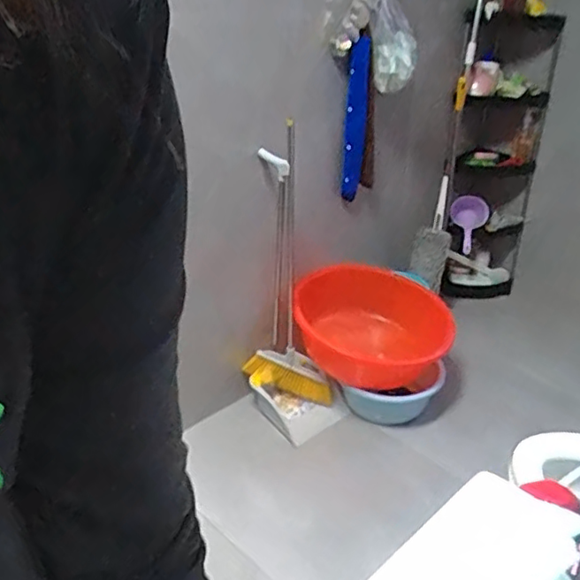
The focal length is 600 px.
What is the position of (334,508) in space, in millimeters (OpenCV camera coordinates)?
(116, 569, 1569)

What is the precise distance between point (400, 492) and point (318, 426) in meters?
0.354

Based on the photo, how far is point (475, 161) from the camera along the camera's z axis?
249.2 cm

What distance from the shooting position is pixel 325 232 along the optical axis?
1.948 metres

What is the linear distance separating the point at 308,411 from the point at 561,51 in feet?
6.095

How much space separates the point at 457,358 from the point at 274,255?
96.6 cm

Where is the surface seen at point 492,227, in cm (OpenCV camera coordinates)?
(80.8, -24.8, 240.3)

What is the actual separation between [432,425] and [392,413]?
0.555ft

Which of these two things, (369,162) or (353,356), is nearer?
(353,356)

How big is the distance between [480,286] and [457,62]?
0.904 meters

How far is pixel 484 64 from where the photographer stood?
7.444 feet

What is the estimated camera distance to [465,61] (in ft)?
7.536

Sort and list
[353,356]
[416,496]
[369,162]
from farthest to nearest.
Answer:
[369,162], [353,356], [416,496]

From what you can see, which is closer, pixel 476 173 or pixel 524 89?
pixel 524 89

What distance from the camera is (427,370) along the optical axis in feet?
6.048

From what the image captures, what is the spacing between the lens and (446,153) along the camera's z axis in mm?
2405

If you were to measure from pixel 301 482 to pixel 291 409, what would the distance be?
12.62 inches

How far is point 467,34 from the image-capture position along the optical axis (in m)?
2.302

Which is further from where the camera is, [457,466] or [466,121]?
[466,121]

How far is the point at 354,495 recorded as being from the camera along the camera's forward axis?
64.05 inches

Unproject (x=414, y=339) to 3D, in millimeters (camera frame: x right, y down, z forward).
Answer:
(389, 157, 1892)

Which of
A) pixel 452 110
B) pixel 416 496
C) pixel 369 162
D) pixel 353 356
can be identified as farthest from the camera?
pixel 452 110

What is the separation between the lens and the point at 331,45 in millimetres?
1796
